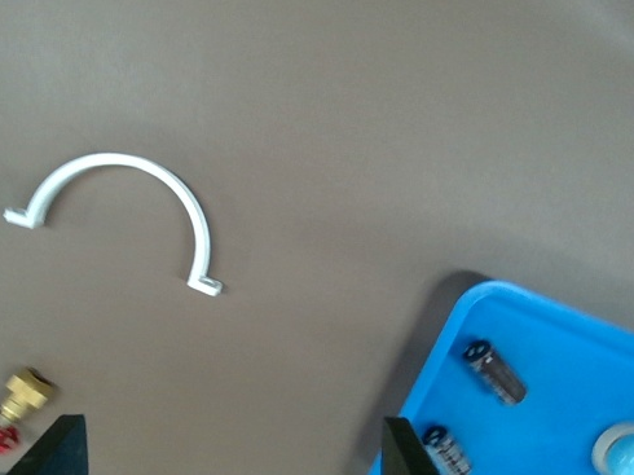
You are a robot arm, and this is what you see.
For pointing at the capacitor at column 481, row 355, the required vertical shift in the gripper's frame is down.
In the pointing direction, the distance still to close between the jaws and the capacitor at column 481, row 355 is 288 mm.
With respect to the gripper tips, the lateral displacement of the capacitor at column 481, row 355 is 207 mm to the right.
